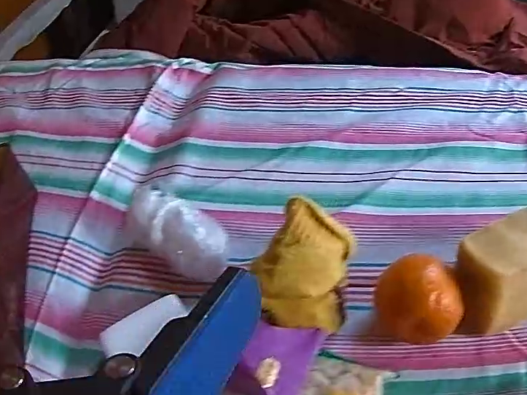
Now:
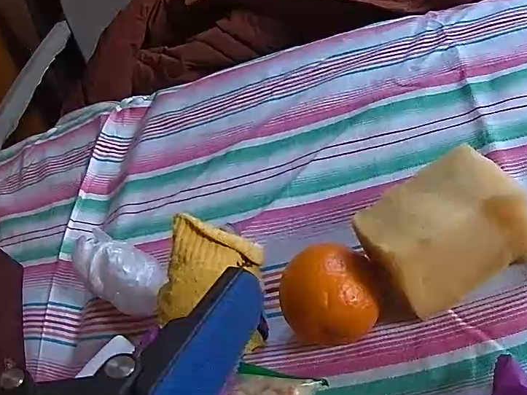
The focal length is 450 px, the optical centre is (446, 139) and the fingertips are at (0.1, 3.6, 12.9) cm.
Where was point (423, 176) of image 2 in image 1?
[516, 217]
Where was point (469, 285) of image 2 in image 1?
out of view
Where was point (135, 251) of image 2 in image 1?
[202, 214]
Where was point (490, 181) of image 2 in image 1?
out of view
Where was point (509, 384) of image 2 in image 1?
out of view
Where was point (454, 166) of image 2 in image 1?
out of view
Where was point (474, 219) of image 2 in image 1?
out of view
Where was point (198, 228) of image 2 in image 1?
[317, 214]
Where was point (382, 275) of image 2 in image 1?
[469, 291]
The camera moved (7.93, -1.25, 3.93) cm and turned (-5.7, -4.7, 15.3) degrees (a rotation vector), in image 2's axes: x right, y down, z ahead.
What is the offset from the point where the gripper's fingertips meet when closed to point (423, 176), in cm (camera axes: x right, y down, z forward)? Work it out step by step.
Same point in image 1: (516, 217)
Lens distortion: small
Without the rotation = (516, 217) rotated by (5.7, 4.7, -15.3) degrees = (565, 147)
Shift in x = 565 - 423 = 142 px
Pixels from centre = 565 - 446 = 119 px
Depth = (focal length · move right - pixels from centre · move ahead) / shift = (450 · 7.93 - 119 · 3.93) / 142 = (3568.5 - 467.67) / 142 = 3100.83 / 142 = 21.8 cm
Right of the camera = (x - centre x) · depth / focal length = (423 - 446) · 21.8 / 450 = -1.1 cm
Down from the camera = (y - centre y) · depth / focal length = (176 - 139) · 21.8 / 450 = 1.8 cm
From the fingertips = (right, down, depth) - fingertips = (-1.1, 1.8, 21.8) - (0.1, 3.6, 12.9) = (-1.2, -1.8, 8.9) cm
Between the fingers? no
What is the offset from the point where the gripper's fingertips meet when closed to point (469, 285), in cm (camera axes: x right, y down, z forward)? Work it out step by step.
Same point in image 1: out of view, so can't triangulate
Depth ≈ 20.7 cm
Right of the camera ≈ 1.1 cm
Down from the camera ≈ 7.0 cm
From the fingertips = (right, down, depth) - fingertips = (1.1, 7.0, 20.7) - (0.1, 3.6, 12.9) = (1.0, 3.4, 7.8) cm
Between the fingers? no
